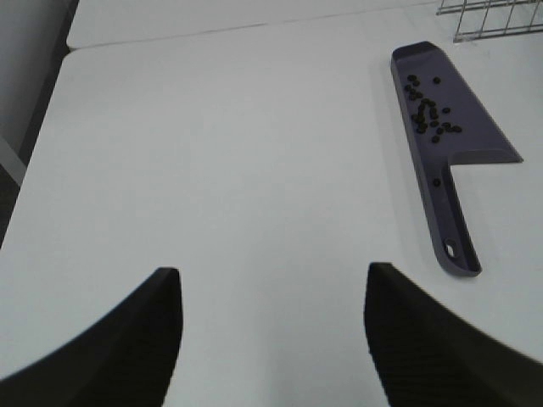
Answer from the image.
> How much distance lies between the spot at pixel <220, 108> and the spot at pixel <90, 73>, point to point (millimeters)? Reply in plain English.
The estimated distance from the spot at pixel <90, 73> to the spot at pixel <220, 108> is 219 millimeters.
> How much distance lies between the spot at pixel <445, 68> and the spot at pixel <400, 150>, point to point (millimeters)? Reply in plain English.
The estimated distance from the spot at pixel <400, 150> to the spot at pixel <445, 68> is 168 millimeters.
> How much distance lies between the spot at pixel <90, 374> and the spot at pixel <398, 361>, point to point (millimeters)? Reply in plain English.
The estimated distance from the spot at pixel <398, 361> to the spot at pixel <90, 374> is 66 millimeters.
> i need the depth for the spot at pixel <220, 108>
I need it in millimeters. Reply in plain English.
Relative to the camera, the spot at pixel <220, 108> sits at a depth of 551 millimeters.
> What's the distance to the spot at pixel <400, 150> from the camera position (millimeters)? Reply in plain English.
In this image, the depth of the spot at pixel <400, 150> is roughly 483 millimeters.
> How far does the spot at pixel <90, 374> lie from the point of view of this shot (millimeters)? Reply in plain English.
The camera is separated from the spot at pixel <90, 374> by 68 millimeters.
